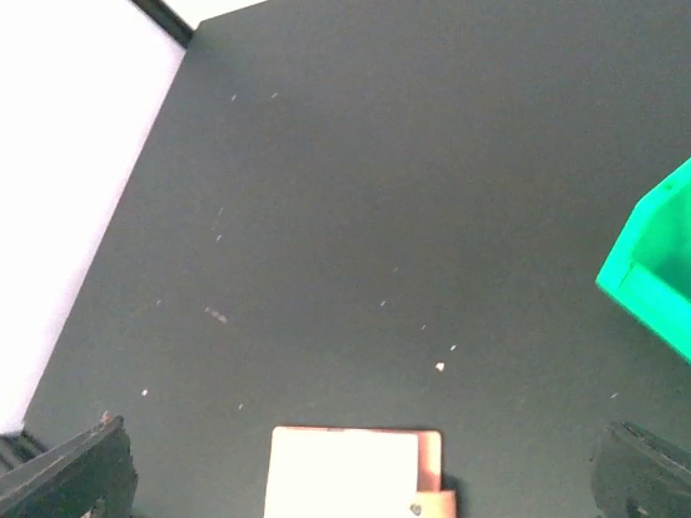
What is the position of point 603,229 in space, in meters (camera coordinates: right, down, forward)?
(0.188, -0.021, 0.354)

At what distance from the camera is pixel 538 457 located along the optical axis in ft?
1.049

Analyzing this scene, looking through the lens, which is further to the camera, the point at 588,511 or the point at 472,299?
the point at 472,299

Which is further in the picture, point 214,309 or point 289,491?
point 214,309

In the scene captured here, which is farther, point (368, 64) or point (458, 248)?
point (368, 64)

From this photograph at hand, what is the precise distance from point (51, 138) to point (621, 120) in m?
0.763

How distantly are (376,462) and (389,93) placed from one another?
1.222ft

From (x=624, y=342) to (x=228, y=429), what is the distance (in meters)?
0.357

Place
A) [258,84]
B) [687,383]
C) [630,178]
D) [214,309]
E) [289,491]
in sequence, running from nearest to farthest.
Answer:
[687,383] < [630,178] < [289,491] < [214,309] < [258,84]

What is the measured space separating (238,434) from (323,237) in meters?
0.212

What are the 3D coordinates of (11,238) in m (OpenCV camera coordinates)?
(-0.493, -0.030, 0.721)

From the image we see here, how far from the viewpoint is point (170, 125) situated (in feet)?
2.544

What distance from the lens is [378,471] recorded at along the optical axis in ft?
1.197

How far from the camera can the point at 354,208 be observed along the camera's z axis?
1.628 ft

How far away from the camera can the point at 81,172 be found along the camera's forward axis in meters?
0.791

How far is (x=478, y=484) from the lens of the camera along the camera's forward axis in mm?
333

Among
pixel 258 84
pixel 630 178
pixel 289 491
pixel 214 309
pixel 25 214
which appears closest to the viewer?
pixel 630 178

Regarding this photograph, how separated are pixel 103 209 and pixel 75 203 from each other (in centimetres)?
4.5

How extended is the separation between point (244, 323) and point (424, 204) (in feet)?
0.742

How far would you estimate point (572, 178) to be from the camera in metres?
0.382

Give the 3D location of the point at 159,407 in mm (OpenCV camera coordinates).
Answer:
(-209, 167, 544)

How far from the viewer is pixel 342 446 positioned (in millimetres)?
392

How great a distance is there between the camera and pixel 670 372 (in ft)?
0.980
